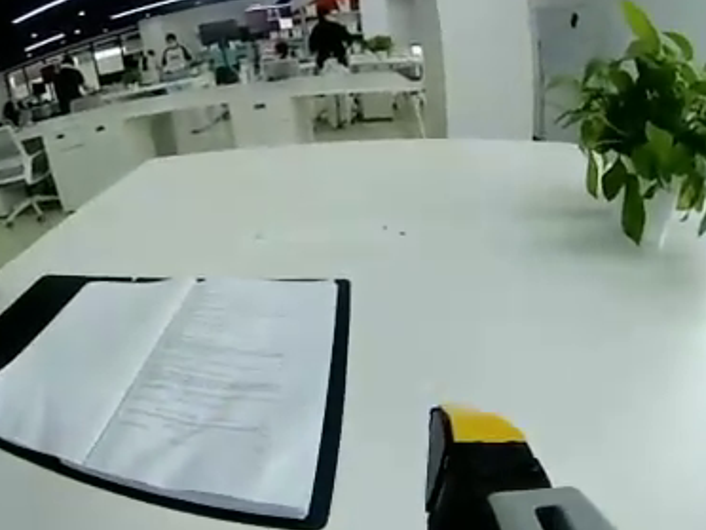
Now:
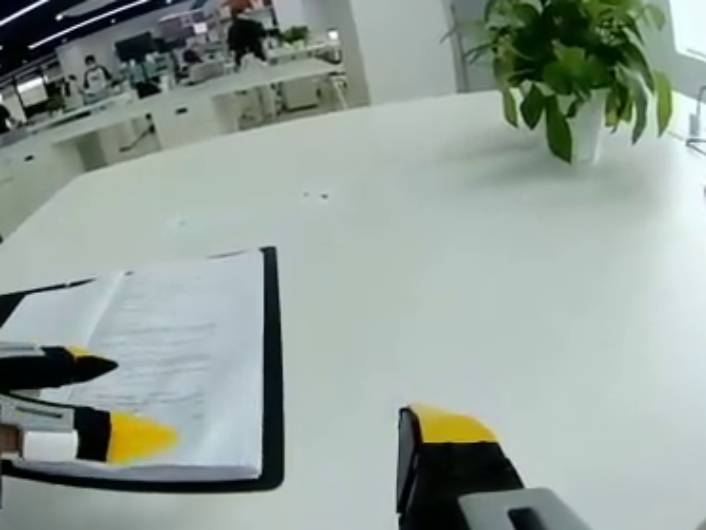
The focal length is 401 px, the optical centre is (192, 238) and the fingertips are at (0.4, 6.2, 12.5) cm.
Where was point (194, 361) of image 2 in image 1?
[259, 391]
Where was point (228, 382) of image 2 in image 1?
[291, 419]
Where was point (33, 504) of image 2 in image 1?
[75, 506]
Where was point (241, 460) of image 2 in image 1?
[292, 500]
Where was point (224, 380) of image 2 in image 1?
[287, 416]
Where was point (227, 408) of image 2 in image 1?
[287, 445]
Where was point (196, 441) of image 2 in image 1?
[253, 475]
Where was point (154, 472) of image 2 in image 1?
[205, 497]
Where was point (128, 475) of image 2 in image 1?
[178, 495]
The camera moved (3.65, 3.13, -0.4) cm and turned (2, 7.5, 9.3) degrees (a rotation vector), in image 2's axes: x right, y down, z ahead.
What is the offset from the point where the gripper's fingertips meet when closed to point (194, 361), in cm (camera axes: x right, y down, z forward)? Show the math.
Same point in image 1: (259, 391)
Lens distortion: too large to triangulate
Estimated depth: about 34.2 cm
Right of the camera: about 0.2 cm
Down from the camera: about 10.8 cm
Offset = (right, down, depth) - fingertips = (0.2, 10.8, 34.2) - (0.4, 6.2, 12.5) = (-0.2, 4.6, 21.7) cm
Between the fingers? no
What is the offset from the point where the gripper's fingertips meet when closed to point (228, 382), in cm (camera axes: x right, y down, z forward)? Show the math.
Same point in image 1: (291, 419)
Lens distortion: too large to triangulate
Estimated depth: about 30.5 cm
Right of the camera: about 2.9 cm
Down from the camera: about 11.5 cm
Offset = (right, down, depth) - fingertips = (2.9, 11.5, 30.5) - (0.4, 6.2, 12.5) = (2.5, 5.3, 18.0) cm
Between the fingers? no
